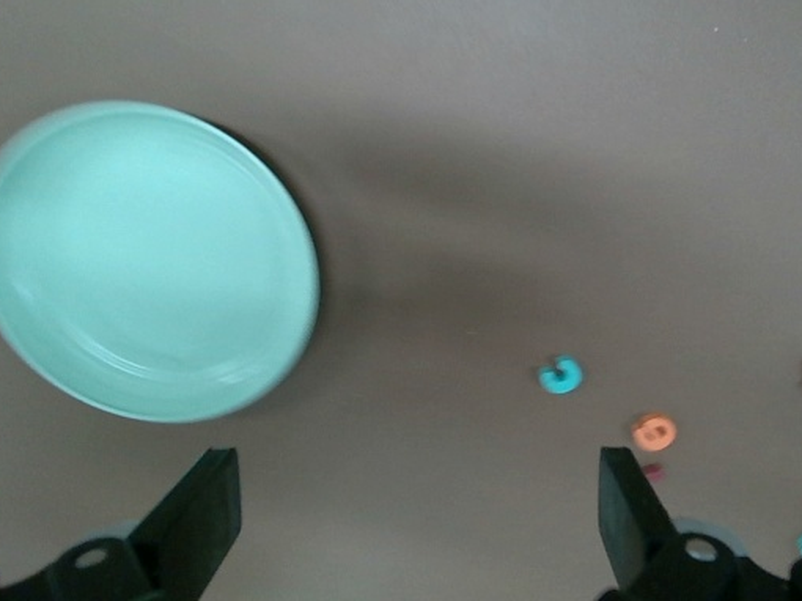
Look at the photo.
As far as I can tell, the green plate near (145, 266) is 380 millimetres from the camera.
Compared with the fingertips, the green plate near (145, 266) sits off to the side by 187 millimetres left.
To bring the jaws onto the green plate near (145, 266) vertically in the wrist view, the gripper should travel 20 millimetres up.
